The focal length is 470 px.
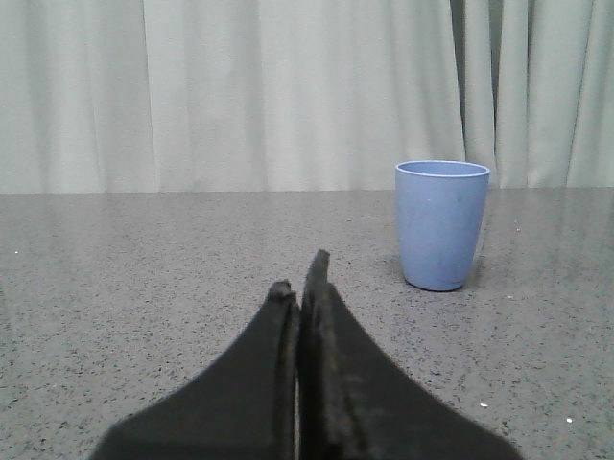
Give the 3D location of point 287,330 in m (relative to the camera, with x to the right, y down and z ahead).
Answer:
(-0.004, 0.025, 0.096)

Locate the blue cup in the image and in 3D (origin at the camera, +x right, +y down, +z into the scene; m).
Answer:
(440, 225), at (0.109, 0.014, 0.386)

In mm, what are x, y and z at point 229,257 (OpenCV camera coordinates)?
(-83, 52, 499)

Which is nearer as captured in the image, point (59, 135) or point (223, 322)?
point (223, 322)

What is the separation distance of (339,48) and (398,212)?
417 mm

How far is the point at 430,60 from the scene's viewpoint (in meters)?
0.752

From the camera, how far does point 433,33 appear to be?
734mm

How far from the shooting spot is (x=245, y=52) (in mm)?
743

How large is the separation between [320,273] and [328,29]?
27.03 inches

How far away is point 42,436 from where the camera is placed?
24.6cm

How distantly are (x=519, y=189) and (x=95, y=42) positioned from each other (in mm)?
723

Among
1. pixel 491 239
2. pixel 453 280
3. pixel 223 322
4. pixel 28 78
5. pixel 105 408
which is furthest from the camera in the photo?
pixel 28 78

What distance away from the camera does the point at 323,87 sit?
76.1 cm

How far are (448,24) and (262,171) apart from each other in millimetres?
371

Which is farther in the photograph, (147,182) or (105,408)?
(147,182)

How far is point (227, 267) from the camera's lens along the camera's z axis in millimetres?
469

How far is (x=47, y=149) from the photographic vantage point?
0.775m

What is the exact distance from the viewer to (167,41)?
0.725 m
